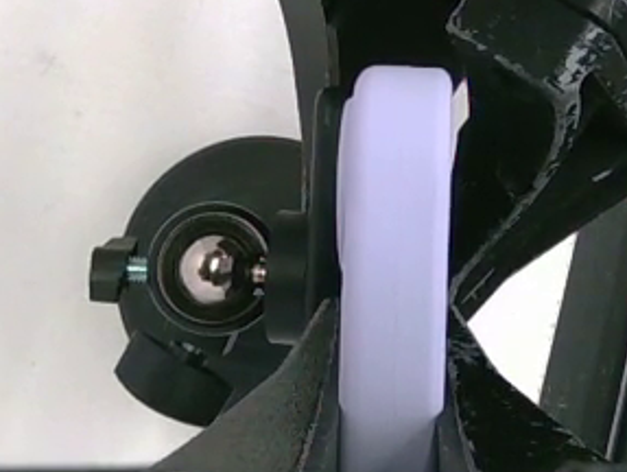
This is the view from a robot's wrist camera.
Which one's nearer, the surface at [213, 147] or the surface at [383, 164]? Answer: The surface at [383, 164] is closest.
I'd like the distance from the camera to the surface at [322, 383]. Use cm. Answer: I'd say 10.4cm.
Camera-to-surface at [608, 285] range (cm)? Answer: 34.4cm from the camera.
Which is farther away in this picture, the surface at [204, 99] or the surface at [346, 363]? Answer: Farther: the surface at [204, 99]
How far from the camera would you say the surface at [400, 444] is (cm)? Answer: About 9.7cm from the camera.
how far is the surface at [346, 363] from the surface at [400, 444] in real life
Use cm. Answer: 1.1cm
